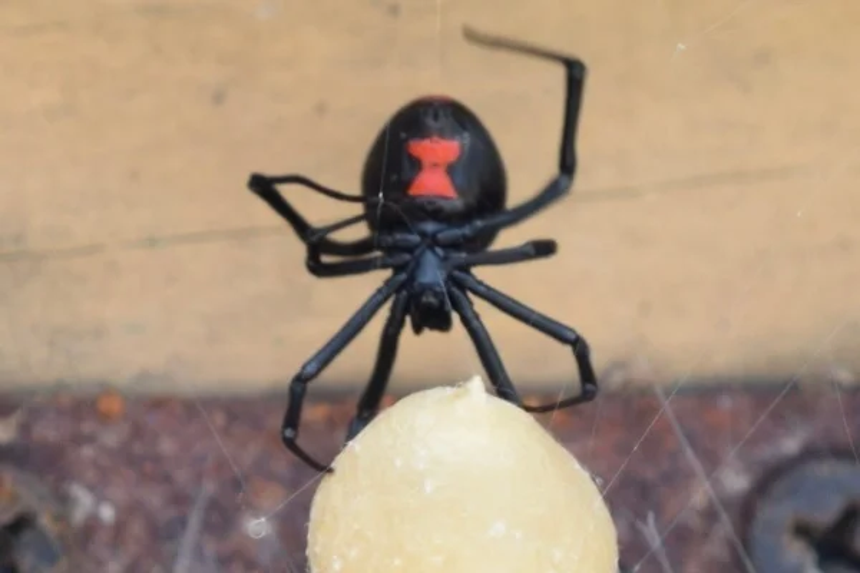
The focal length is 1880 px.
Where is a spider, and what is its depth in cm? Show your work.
Position in the image: (433, 238)
Opposite edges: (321, 470), (528, 45)
Apparent span = √((528 - 321)² + (470 - 45)²) = 473 px
Physical span ≈ 2.1 cm
Distance from the camera = focal length × physical span / apparent span = 1880 × 2.1 / 473 = 8.3 cm
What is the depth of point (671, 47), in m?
0.11
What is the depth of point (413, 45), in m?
0.11
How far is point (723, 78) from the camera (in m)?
0.11
